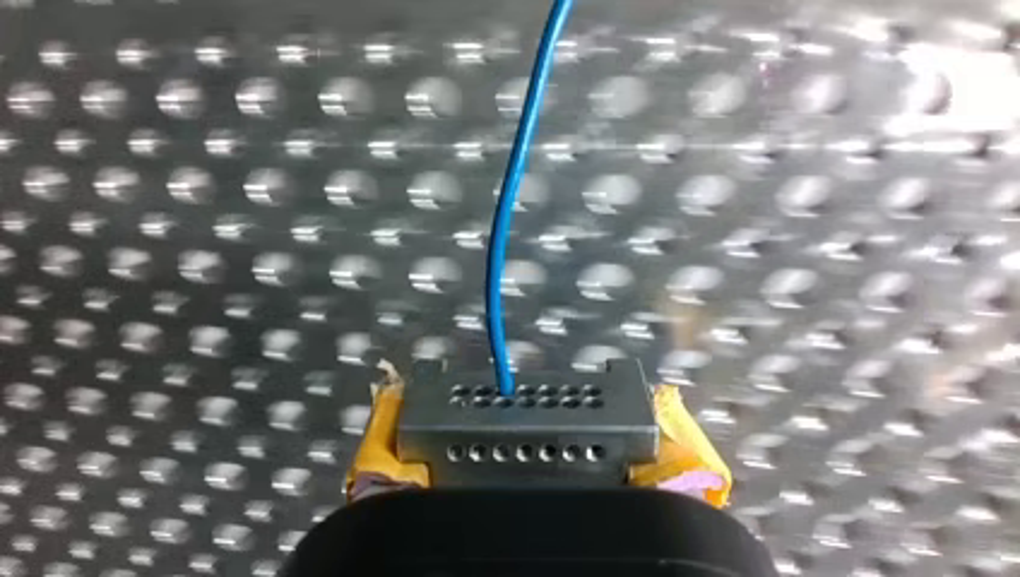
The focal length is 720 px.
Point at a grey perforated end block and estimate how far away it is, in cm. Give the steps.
Position in the image: (554, 436)
Edge pixels: (400, 423), (655, 423)
Span in pixels = 655 - 400 = 255 px
Real span ~ 4.0 cm
Depth = focal length * real span / span in pixels = 720 * 4.0 / 255 = 11.3 cm
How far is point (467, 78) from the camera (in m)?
0.154
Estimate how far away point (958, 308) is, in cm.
15.2
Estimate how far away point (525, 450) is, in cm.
11.3
